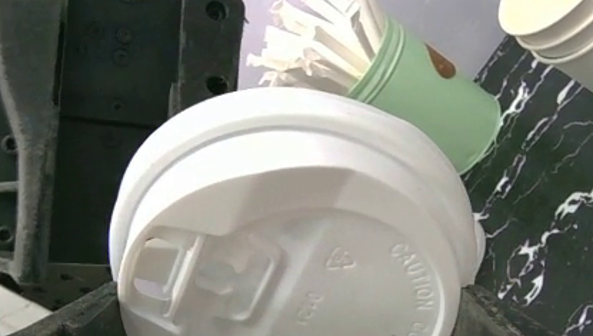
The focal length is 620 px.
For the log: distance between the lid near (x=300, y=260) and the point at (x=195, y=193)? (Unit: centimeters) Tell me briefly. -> The real-world distance between the lid near (x=300, y=260) and the point at (x=195, y=193) is approximately 2.8 cm.
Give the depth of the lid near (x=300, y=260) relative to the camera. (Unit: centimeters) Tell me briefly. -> In this image, the depth of the lid near (x=300, y=260) is roughly 13.3 cm.
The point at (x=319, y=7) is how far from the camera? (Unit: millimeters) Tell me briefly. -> The camera is separated from the point at (x=319, y=7) by 612 mm.
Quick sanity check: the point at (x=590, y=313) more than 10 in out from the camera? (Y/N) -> Y
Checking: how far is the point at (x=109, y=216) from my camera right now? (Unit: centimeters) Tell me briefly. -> The point at (x=109, y=216) sits 21.8 cm from the camera.
